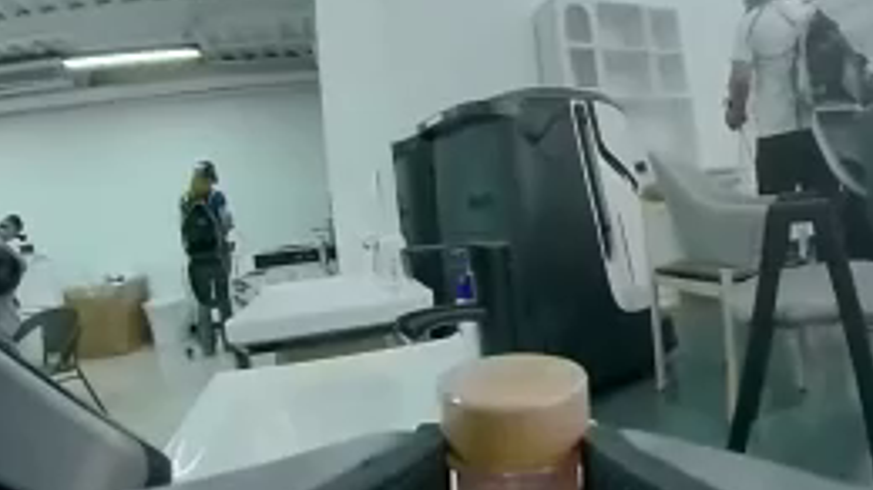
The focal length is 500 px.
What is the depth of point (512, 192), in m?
1.633
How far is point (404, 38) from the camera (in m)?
2.763
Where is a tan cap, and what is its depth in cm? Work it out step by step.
Pixel: (515, 404)
Opposite edges: (441, 414), (589, 414)
Size in pixels = 589 − 441 = 148 px
True size ≈ 3.1 cm
Distance from the camera = focal length × true size / size in pixels = 500 × 3.1 / 148 = 10.5 cm
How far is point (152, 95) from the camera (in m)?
4.190
